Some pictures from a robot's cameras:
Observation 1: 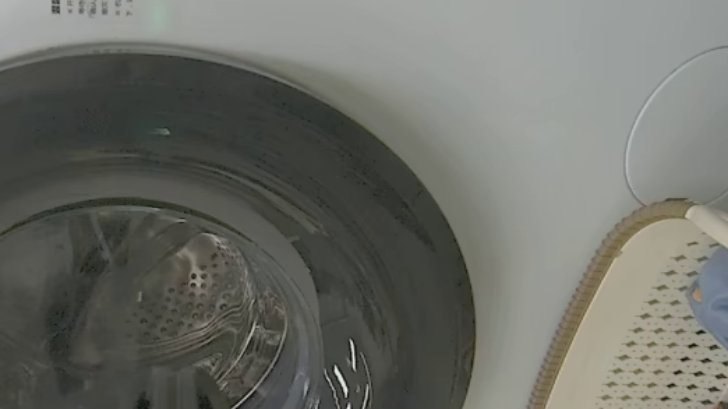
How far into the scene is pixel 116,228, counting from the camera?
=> Approx. 43.9 centimeters.
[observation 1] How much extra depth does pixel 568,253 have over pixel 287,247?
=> Approx. 9.5 centimeters.
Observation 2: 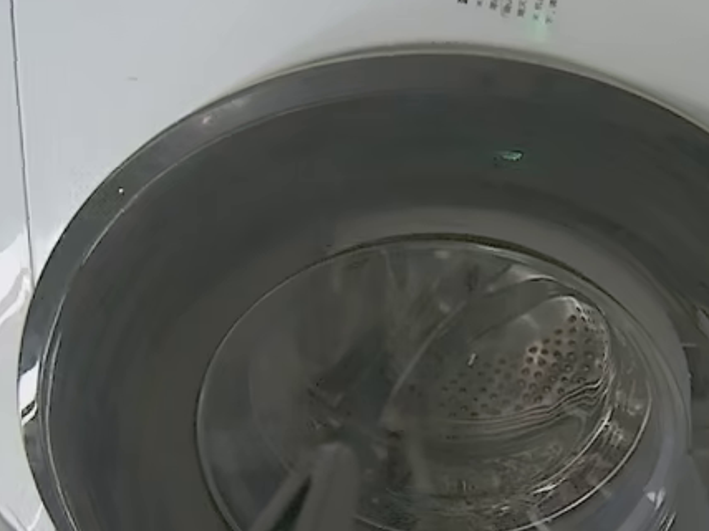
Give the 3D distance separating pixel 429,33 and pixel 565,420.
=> Approx. 25.5 centimeters.
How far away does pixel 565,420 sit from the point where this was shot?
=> Approx. 49.7 centimeters.
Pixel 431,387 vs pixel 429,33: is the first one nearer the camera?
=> No.
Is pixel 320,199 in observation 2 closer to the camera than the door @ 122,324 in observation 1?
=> Yes.
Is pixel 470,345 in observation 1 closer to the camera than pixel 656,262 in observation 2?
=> No.
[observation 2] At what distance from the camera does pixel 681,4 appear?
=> Approx. 35.5 centimeters.
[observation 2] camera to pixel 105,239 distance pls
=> Approx. 38.9 centimeters.
